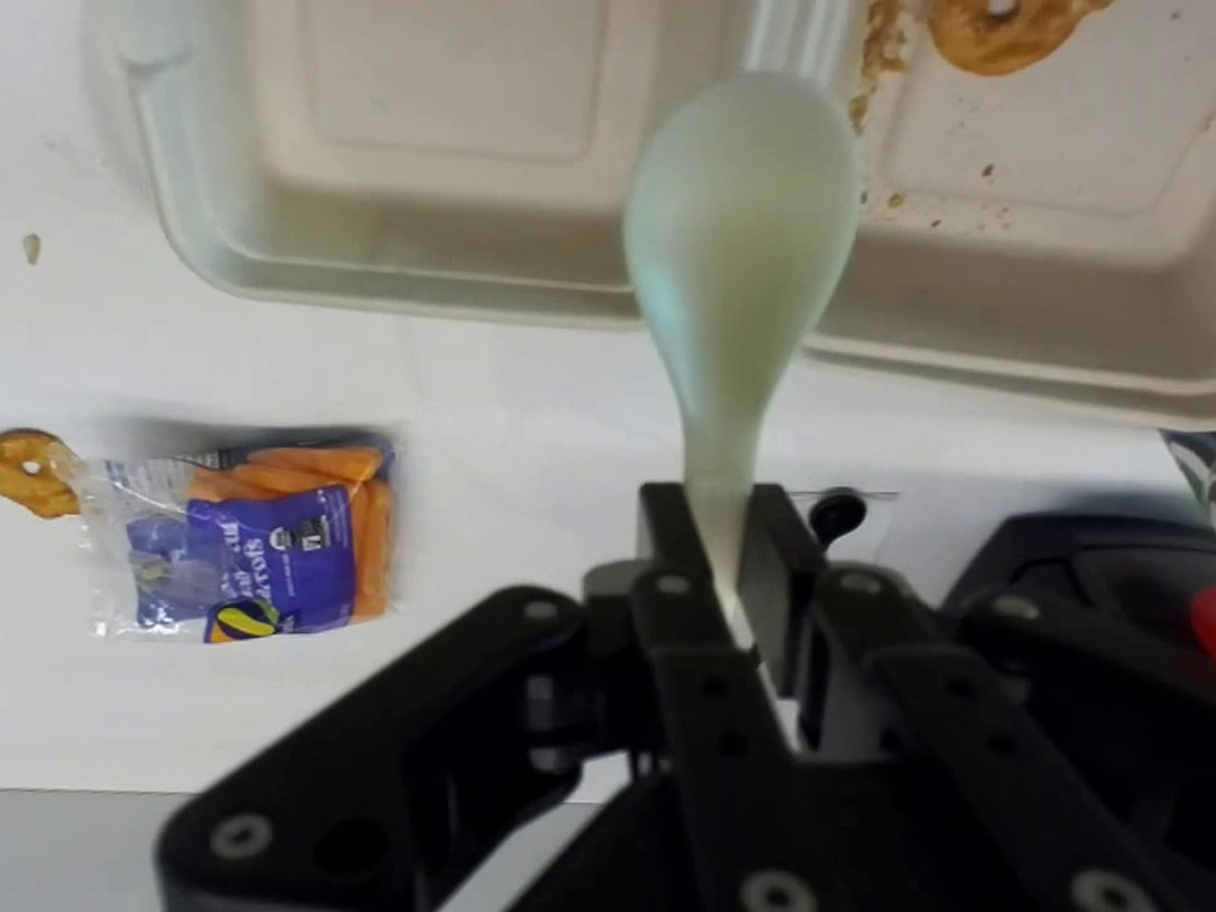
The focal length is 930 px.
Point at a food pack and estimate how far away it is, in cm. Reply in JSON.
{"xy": [237, 533], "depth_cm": 30.5}
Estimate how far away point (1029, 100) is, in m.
0.25
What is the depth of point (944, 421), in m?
0.33
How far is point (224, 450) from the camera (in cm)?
33.0
